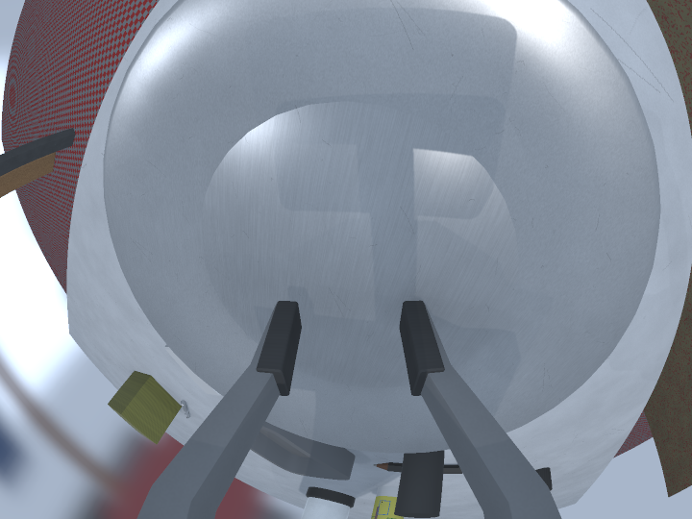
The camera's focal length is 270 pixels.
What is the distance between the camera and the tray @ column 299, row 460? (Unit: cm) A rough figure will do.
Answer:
24 centimetres
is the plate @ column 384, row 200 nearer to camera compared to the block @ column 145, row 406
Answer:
Yes
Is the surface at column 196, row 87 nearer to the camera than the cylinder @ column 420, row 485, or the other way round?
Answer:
The surface at column 196, row 87
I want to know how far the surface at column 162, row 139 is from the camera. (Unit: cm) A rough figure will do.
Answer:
8 centimetres
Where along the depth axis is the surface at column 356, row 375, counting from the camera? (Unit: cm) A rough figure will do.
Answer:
13 centimetres
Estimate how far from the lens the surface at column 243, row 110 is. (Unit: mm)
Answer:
74 millimetres
